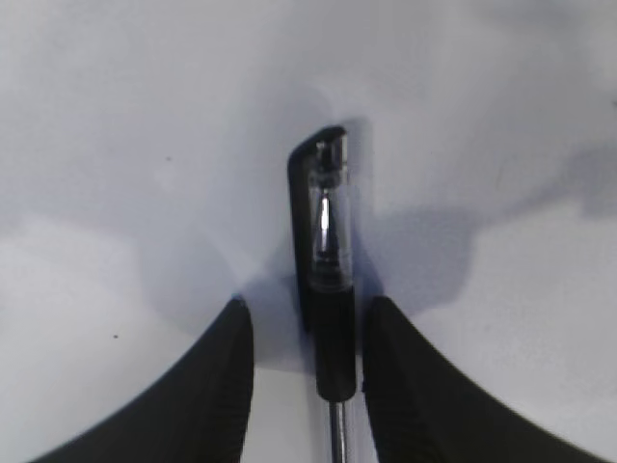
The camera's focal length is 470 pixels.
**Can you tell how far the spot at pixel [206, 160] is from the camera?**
Roughly 105 mm

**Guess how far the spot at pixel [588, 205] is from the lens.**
Roughly 110 mm

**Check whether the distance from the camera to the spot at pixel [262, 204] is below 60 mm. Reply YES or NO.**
NO

